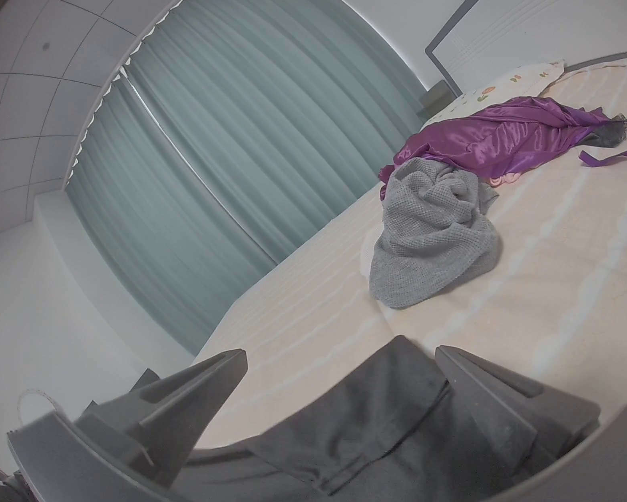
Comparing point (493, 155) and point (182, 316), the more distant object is point (182, 316).
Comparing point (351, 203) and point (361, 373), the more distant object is point (351, 203).
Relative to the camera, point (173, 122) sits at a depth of 131cm.
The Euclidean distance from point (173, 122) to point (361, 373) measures 197cm.
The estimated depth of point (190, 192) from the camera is 148cm.
